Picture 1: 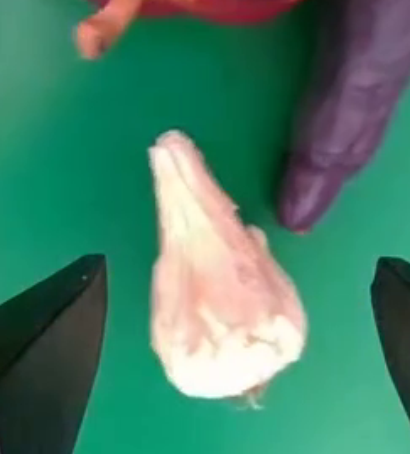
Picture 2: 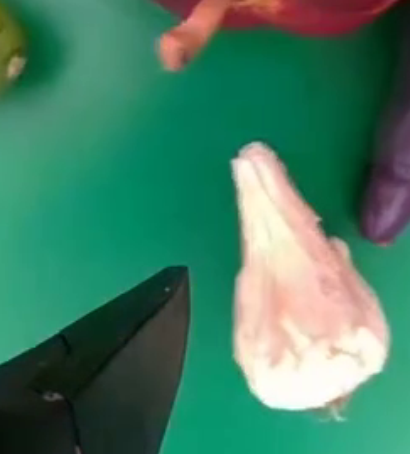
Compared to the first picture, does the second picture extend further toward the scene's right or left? Left
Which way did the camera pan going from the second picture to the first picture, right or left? Right
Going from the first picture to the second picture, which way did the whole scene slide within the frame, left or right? Right
